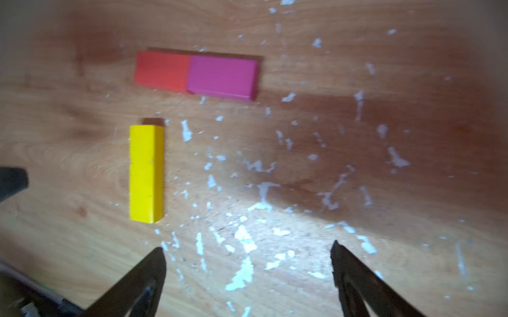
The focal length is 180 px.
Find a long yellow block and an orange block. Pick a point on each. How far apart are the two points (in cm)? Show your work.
Long yellow block: pixel (147, 135), depth ≈ 17.6 cm
Orange block: pixel (161, 68), depth ≈ 16.7 cm
Offset in the image plane ≈ 6.1 cm
Depth offset = 17.6 - 16.7 = 0.9 cm
Total distance = sqrt(offset in the image plane^2 + depth offset^2) = sqrt(6.1^2 + 0.9^2) = 6.2 cm
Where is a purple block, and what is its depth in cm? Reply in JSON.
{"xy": [223, 77], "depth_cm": 15.0}
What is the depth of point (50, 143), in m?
0.236
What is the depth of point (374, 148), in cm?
13.5
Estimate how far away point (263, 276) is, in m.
0.161
